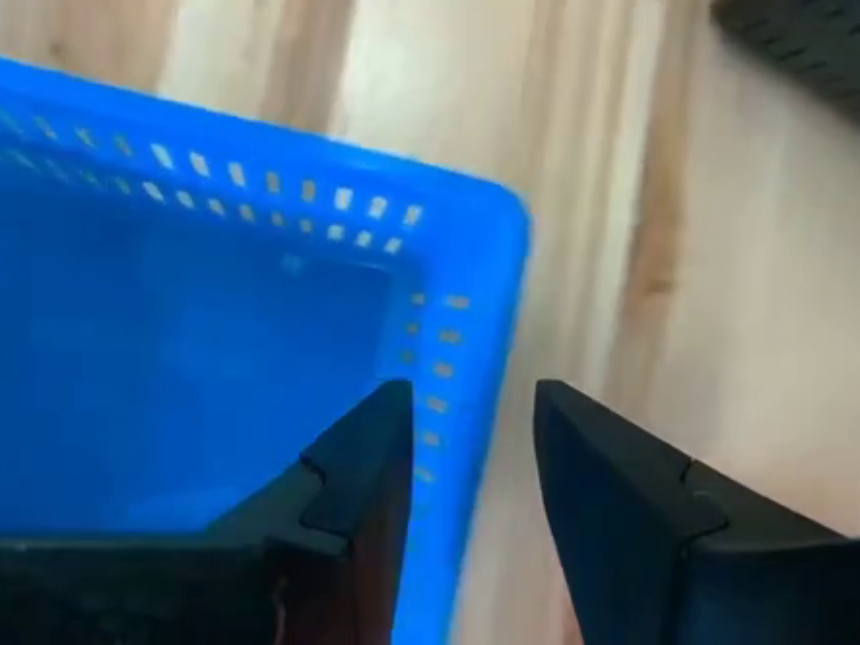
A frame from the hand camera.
How deep is the blue basket @ <134, 335> relative to the fingertips, in the gripper's pointing direction? -> That'd be 5.1 centimeters.
distance left right from fingers to the blue basket @ <134, 335>? -> Estimate: 8.5 centimeters to the left.
